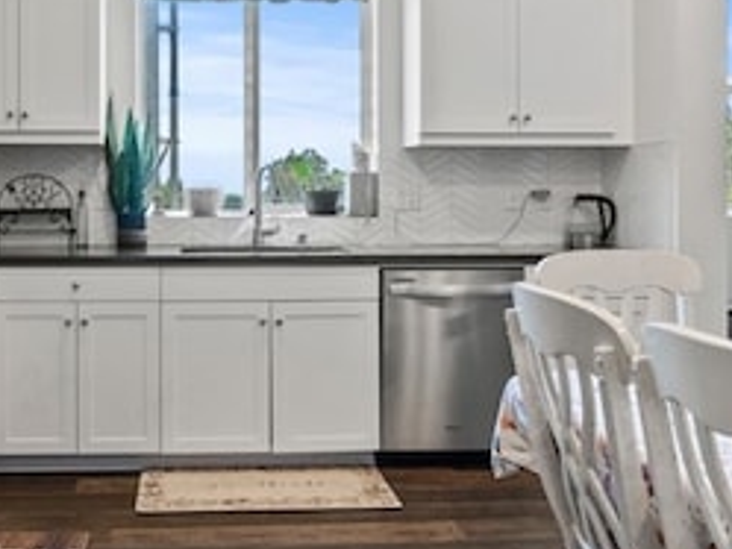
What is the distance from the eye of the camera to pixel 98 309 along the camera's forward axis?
383cm

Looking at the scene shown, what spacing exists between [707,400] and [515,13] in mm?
3602

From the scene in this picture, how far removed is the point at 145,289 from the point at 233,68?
4.45ft

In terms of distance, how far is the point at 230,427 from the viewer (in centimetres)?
396

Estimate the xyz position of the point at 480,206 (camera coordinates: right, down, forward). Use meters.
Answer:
(0.52, -0.32, 4.80)

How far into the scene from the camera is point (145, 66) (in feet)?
15.0

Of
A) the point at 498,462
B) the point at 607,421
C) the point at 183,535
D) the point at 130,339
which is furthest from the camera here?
the point at 130,339

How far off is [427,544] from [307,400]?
3.21 ft

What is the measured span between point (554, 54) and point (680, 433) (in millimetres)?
3482

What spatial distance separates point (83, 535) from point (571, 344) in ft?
7.21

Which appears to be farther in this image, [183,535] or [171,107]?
[171,107]

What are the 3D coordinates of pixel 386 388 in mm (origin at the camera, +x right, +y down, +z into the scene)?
(70, 472, 4101)

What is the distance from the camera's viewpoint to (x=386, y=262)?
4052 millimetres

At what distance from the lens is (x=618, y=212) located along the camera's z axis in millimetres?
4749

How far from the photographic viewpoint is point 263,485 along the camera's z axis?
379cm

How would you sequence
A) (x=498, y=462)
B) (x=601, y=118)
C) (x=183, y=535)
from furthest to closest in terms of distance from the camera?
1. (x=601, y=118)
2. (x=183, y=535)
3. (x=498, y=462)

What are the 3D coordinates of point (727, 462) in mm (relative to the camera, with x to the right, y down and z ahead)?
(562, 299, 1664)

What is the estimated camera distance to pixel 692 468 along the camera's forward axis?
1226 mm

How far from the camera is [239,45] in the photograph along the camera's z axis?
4685 mm

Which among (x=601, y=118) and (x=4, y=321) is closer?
(x=4, y=321)

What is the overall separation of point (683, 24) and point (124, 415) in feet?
8.97

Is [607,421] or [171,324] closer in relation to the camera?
[607,421]

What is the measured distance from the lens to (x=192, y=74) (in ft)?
15.2
